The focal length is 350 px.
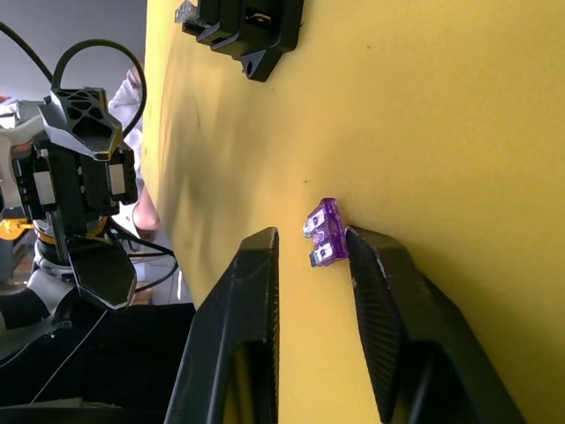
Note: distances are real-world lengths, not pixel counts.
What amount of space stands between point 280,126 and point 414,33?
64 mm

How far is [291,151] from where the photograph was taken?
0.125 meters

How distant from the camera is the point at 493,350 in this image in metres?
0.064

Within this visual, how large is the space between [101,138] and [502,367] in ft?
0.523

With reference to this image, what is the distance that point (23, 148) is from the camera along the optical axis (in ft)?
0.615

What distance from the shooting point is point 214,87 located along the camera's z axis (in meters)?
0.201

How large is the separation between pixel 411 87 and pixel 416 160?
1.7 cm

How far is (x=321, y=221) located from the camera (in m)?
0.104

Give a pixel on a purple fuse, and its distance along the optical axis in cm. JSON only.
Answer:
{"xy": [325, 231], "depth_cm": 10.3}

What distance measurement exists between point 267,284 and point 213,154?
0.495ft

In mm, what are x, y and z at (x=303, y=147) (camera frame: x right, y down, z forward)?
(6, -21, 119)

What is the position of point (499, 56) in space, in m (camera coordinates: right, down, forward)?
(0.039, -0.027, 0.062)

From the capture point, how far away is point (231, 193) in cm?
17.8

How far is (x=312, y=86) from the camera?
11.4 centimetres

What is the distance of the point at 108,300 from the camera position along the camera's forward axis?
16.1 cm

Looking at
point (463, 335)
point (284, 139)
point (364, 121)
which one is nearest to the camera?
point (463, 335)

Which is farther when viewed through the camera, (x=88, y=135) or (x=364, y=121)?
(x=88, y=135)

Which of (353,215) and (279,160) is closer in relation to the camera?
(353,215)
